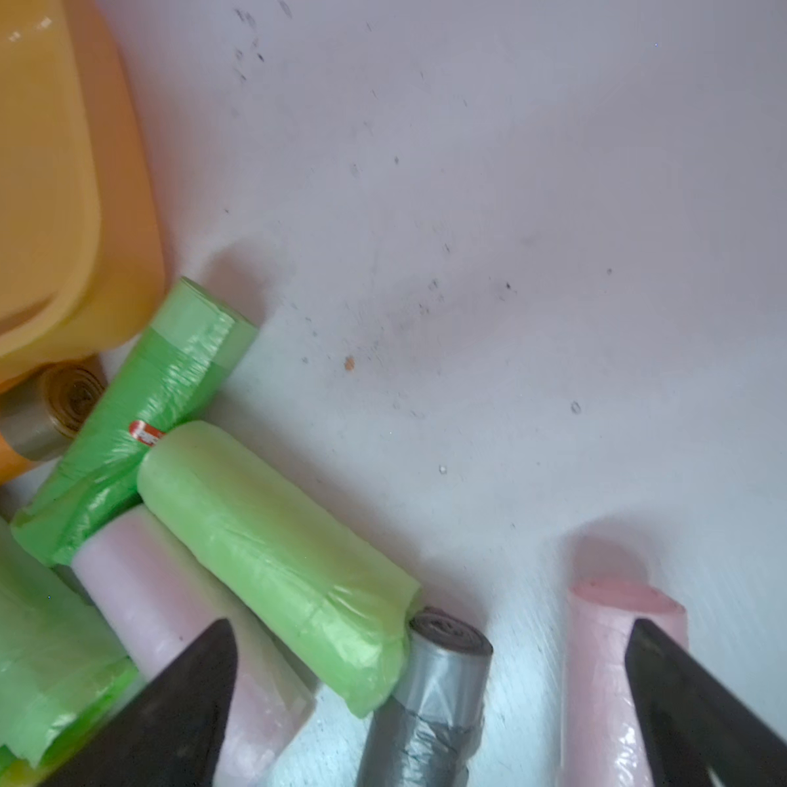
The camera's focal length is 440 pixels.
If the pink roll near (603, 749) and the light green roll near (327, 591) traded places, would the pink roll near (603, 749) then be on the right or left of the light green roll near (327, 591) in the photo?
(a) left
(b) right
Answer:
(a) left
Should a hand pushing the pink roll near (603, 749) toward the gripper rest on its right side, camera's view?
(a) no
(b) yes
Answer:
(b) yes
